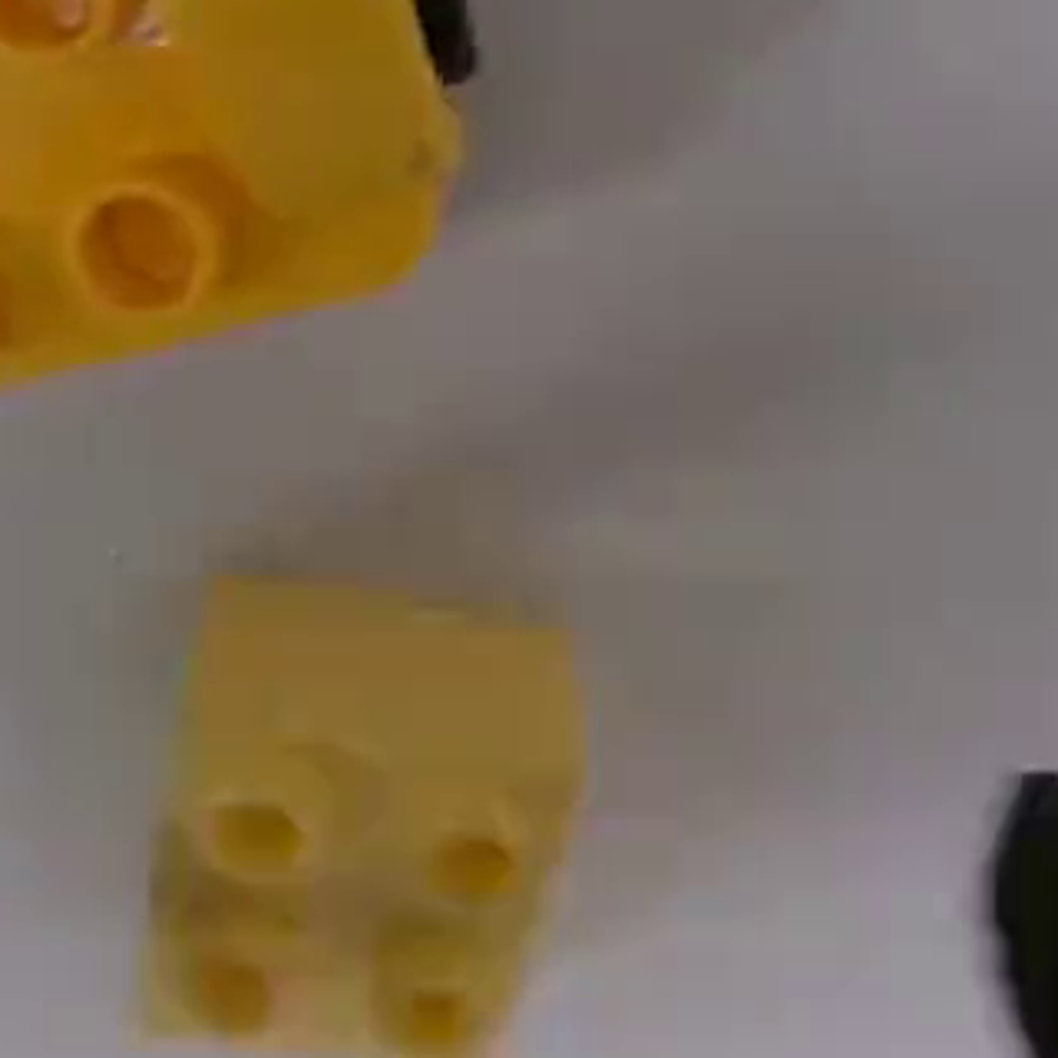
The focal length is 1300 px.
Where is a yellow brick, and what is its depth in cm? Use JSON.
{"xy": [365, 808], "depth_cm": 9.8}
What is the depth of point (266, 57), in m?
0.07
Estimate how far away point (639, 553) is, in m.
0.11
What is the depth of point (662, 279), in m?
0.10
